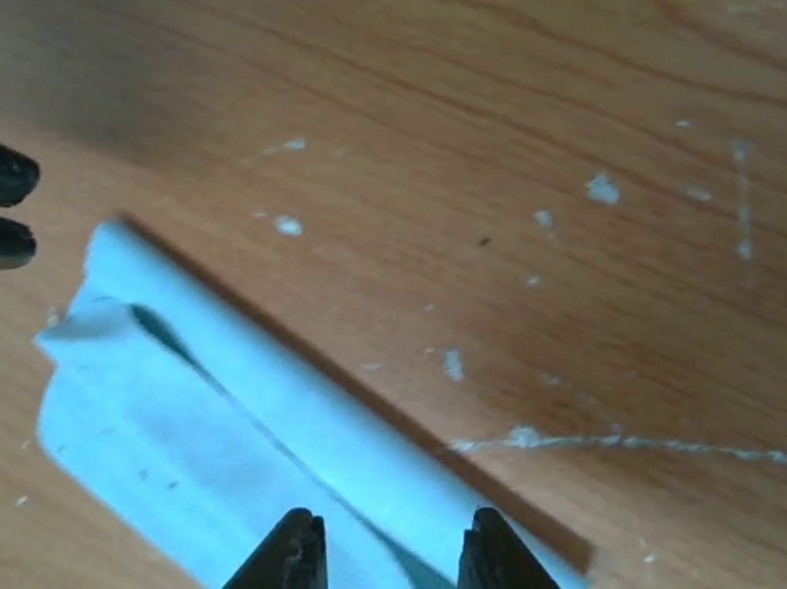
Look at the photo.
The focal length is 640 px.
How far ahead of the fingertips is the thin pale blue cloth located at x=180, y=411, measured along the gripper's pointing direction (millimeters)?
56 mm.
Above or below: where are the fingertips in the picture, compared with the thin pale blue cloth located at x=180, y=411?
Below.
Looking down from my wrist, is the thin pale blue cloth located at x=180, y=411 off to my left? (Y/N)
Y
